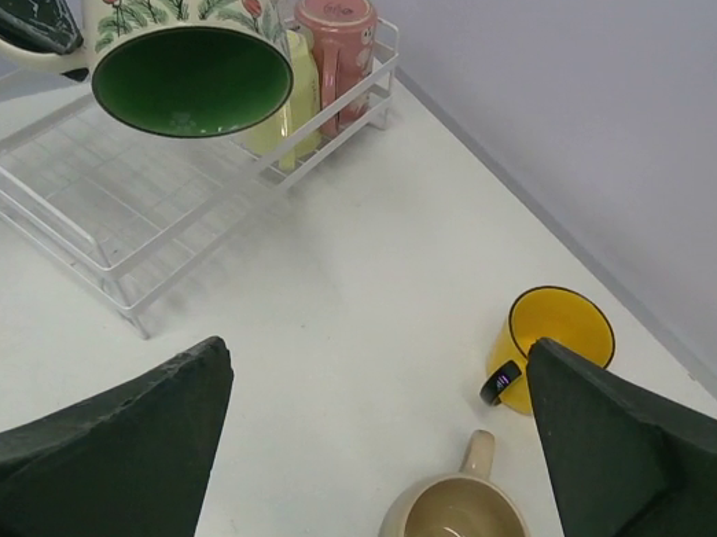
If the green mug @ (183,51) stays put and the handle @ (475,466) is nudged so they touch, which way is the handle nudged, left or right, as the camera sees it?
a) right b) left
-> b)
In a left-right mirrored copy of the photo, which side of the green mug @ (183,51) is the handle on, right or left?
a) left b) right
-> a)
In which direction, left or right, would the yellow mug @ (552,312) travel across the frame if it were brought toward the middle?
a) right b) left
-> b)
